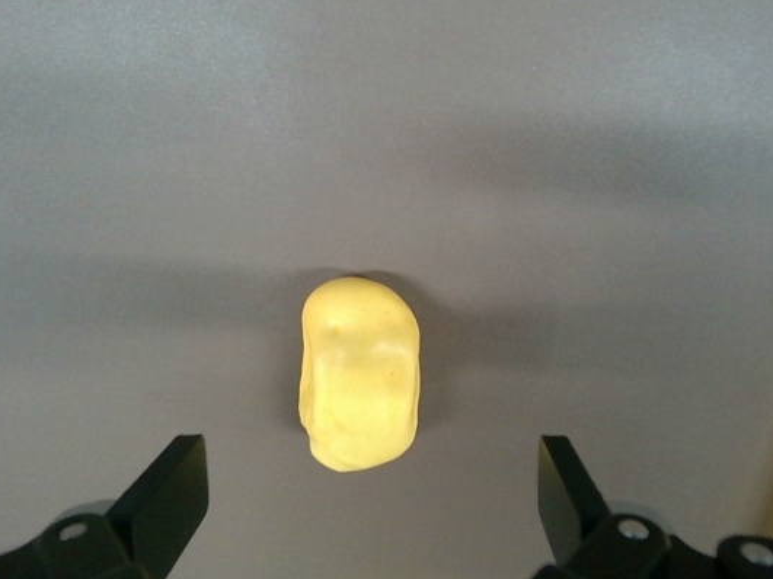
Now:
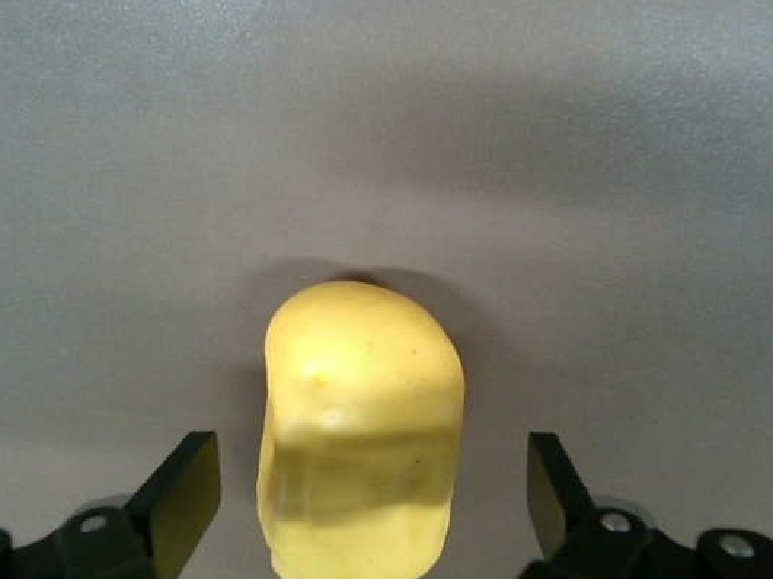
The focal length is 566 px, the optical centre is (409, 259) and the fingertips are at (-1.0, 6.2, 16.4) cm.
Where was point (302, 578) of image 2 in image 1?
[329, 453]
